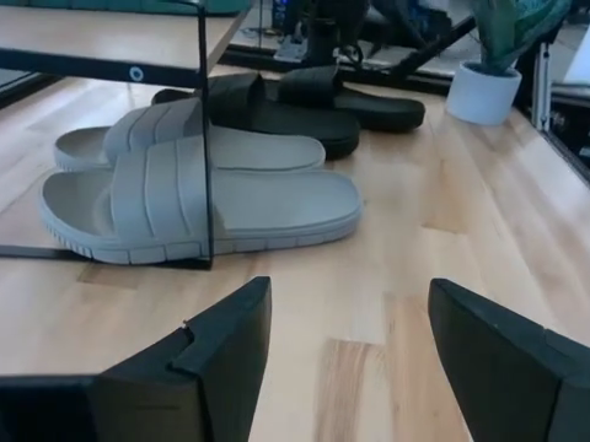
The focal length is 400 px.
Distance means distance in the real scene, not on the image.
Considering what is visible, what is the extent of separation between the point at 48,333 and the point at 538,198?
1.397 ft

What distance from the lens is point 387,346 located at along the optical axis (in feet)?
0.779

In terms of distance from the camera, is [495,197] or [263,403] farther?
[495,197]

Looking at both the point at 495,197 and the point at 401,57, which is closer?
the point at 495,197

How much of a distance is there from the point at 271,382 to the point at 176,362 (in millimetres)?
171

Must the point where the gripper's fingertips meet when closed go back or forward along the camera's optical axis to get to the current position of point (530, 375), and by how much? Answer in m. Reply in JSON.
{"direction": "back", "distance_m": 0.047}

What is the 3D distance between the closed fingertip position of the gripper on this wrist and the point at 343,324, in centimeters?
14.9

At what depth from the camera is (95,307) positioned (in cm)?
25.8

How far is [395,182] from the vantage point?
1.309 feet

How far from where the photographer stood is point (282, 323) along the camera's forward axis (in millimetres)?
249

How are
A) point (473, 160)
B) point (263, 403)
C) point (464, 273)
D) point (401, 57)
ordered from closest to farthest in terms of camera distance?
point (263, 403), point (464, 273), point (473, 160), point (401, 57)

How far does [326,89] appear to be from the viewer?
1.611 ft

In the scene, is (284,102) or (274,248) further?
(284,102)

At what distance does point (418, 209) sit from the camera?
357 mm

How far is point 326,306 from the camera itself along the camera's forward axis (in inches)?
10.26

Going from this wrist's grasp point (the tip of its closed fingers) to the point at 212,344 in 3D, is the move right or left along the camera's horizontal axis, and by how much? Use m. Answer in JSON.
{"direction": "left", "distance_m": 0.030}

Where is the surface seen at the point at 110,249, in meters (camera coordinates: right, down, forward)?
(-0.130, 0.020, 0.286)

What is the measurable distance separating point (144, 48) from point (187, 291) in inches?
6.16

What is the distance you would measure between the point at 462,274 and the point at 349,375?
13.1 cm

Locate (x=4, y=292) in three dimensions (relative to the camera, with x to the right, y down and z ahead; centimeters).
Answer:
(-18.9, 4.7, 26.7)

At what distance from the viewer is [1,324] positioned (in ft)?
0.814

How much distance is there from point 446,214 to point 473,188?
0.211ft

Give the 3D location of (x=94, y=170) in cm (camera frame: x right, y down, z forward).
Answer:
(-17.0, -4.3, 34.5)

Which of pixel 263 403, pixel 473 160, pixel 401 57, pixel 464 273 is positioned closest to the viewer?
pixel 263 403

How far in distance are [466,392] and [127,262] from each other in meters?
0.259

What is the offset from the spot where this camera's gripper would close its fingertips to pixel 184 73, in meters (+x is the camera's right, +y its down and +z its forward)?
(-0.078, -0.104, 0.120)

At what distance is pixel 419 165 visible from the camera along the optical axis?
1.417 ft
